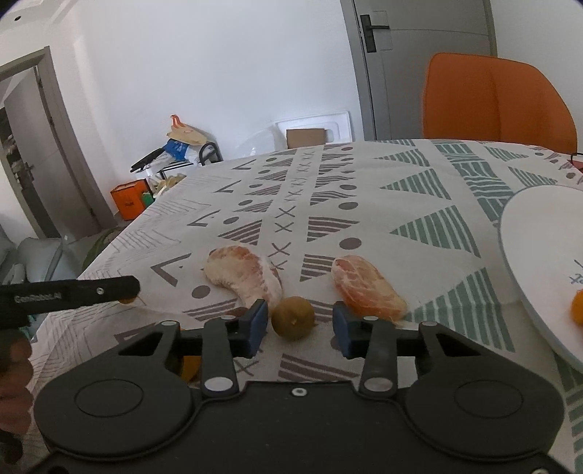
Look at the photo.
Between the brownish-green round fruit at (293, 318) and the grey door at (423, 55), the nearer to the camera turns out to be the brownish-green round fruit.
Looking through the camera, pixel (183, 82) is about 1.53 m away.
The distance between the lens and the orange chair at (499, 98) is 0.50 m.
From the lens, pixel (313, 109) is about 1.52 m away.
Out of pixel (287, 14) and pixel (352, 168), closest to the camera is pixel (352, 168).
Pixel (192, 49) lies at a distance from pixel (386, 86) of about 1.26 m.
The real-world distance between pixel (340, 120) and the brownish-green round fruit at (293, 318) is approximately 1.56 m.
